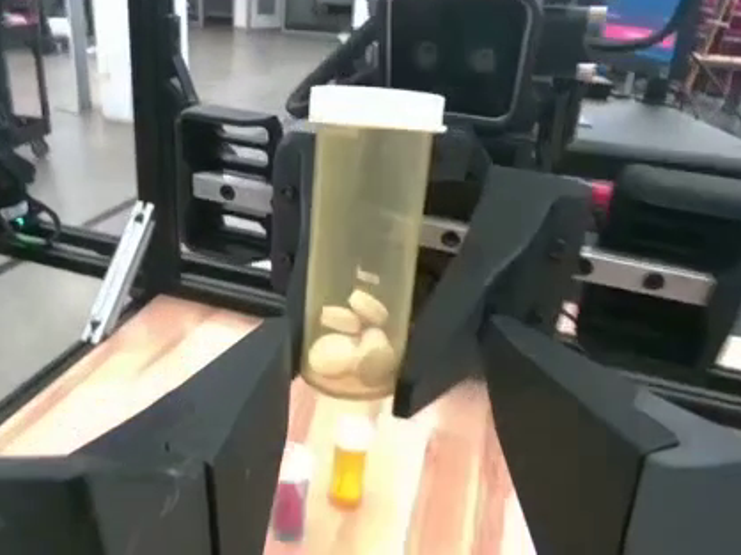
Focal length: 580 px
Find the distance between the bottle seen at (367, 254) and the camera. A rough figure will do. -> Maybe 112 millimeters.
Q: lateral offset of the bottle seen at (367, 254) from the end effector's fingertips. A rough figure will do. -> I'd say 2 millimeters left.
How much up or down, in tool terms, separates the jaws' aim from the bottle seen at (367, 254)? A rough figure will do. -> Roughly 13 millimeters up.
